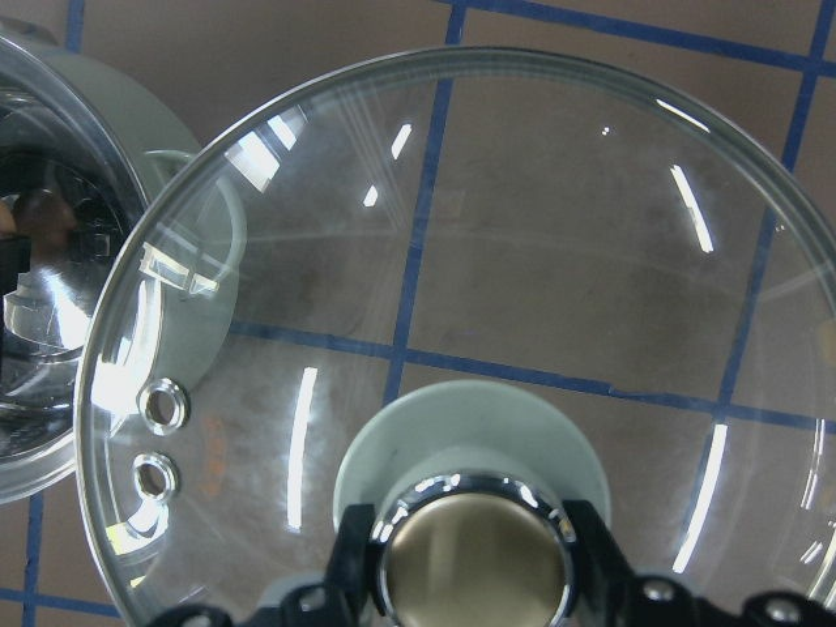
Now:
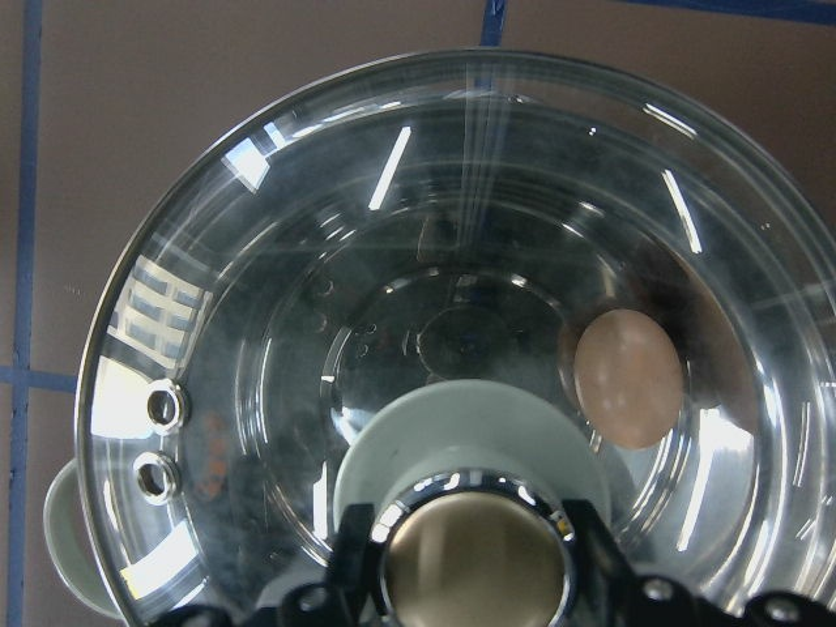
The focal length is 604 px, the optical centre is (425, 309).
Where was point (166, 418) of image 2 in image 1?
moved
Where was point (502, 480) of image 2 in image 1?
moved
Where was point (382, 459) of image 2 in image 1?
moved
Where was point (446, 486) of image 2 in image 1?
moved
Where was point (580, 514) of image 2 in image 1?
on the gripper
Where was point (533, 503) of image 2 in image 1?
moved
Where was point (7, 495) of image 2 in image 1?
out of view
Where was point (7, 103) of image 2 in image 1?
out of view
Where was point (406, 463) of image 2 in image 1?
moved
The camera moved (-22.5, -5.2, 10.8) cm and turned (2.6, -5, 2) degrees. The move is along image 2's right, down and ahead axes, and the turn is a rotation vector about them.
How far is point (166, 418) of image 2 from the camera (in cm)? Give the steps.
Match in image 1: it moved, so can't triangulate
Depth ~ 20.5 cm
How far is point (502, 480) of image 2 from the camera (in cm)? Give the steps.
Match in image 1: it moved, so can't triangulate
Depth ~ 13.2 cm
